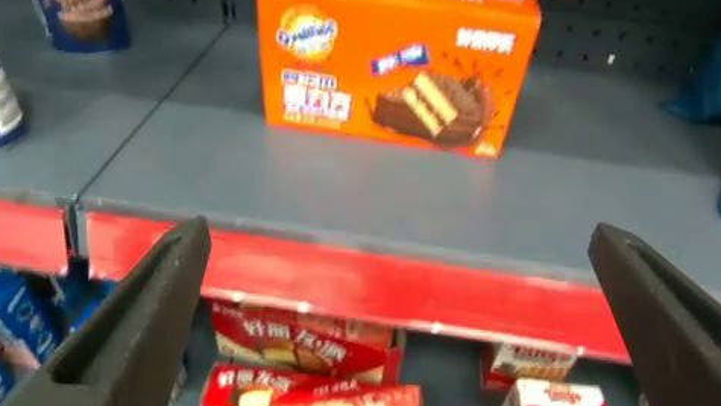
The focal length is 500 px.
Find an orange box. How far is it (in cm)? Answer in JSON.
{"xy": [395, 55], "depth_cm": 32.0}
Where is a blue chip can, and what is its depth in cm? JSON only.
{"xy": [78, 29], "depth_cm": 41.4}
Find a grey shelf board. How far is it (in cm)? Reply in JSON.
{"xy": [604, 161], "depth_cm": 38.8}
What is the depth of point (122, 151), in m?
0.337
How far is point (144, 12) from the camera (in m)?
0.490
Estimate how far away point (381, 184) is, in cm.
33.4
